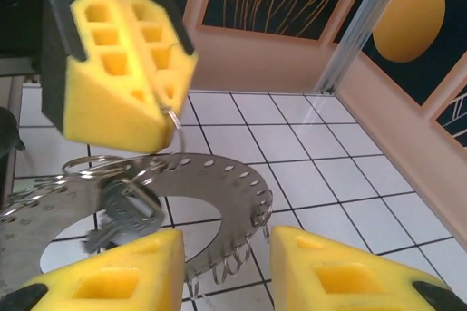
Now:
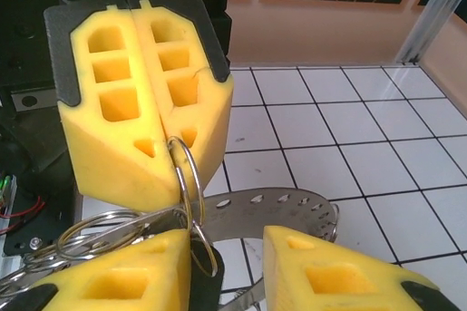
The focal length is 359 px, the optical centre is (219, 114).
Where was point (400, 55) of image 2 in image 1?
[318, 85]
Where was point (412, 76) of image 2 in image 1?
[329, 104]
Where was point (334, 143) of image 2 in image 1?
[264, 161]
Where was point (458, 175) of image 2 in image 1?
[369, 189]
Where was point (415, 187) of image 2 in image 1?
[335, 200]
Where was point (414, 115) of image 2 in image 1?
[332, 137]
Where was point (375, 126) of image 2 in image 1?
[300, 146]
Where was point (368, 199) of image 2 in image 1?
[296, 212]
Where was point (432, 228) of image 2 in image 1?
[350, 236]
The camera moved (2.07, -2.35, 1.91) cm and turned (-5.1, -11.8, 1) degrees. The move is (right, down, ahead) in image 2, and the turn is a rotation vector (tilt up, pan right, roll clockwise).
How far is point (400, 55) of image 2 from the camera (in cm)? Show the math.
Match in image 1: (318, 85)
Lens distortion: small
With the camera's turn undone = (318, 85) rotated by (5.1, 11.8, -1) degrees = (405, 46)
Parallax in y = 46 - 55 = -9 px, too small to triangulate
Estimated depth ≈ 87.2 cm
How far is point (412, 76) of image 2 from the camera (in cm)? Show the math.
Match in image 1: (329, 104)
Lens distortion: small
With the camera's turn undone = (329, 104) rotated by (5.1, 11.8, -1) degrees = (417, 67)
Parallax in y = 67 - 76 = -9 px, too small to triangulate
Estimated depth ≈ 77.3 cm
